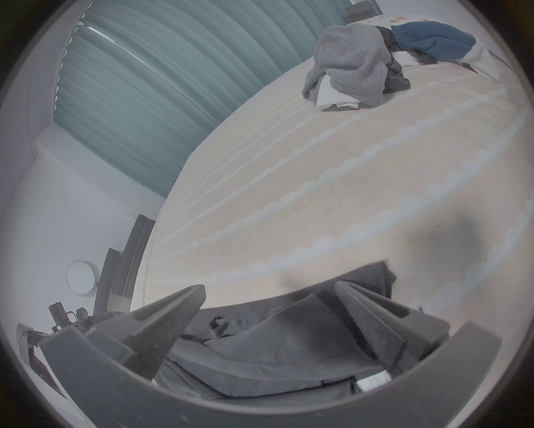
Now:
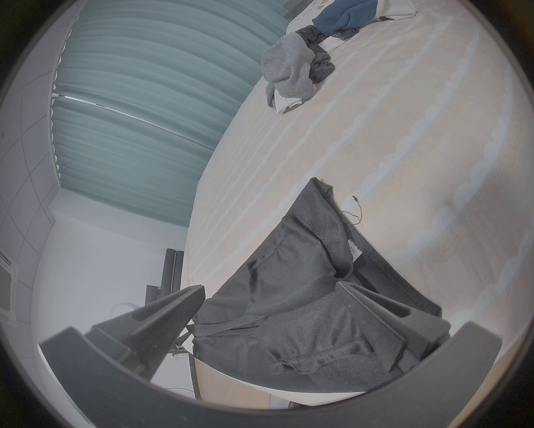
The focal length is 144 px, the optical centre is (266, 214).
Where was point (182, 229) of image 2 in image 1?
[159, 198]
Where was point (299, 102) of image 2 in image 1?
[355, 105]
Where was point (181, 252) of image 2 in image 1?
[151, 223]
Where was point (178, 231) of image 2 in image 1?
[155, 200]
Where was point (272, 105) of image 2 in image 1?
[308, 96]
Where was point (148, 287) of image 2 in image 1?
[110, 250]
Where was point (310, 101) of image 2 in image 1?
[372, 111]
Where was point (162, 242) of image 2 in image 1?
[136, 207]
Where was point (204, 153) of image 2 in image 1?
[206, 124]
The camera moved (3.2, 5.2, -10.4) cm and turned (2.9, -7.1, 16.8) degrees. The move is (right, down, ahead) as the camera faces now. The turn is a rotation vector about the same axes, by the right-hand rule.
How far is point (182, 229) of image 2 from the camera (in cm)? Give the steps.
In image 1: (159, 198)
Lens distortion: too large to triangulate
Depth by eye ≈ 238.8 cm
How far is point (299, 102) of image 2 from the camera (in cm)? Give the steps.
In image 1: (355, 105)
Lens distortion: too large to triangulate
Depth by eye ≈ 26.8 cm
